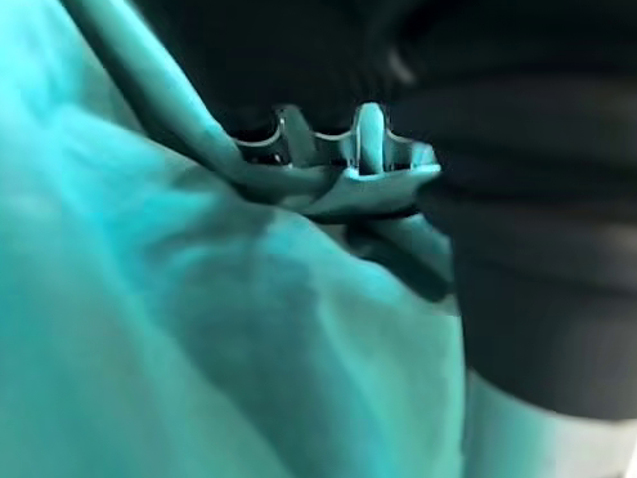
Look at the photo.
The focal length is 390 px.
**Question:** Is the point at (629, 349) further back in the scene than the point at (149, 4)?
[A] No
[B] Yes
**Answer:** [A]

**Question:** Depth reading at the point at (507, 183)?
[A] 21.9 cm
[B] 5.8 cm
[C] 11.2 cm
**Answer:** [B]

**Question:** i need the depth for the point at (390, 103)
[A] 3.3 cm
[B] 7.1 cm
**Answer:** [B]

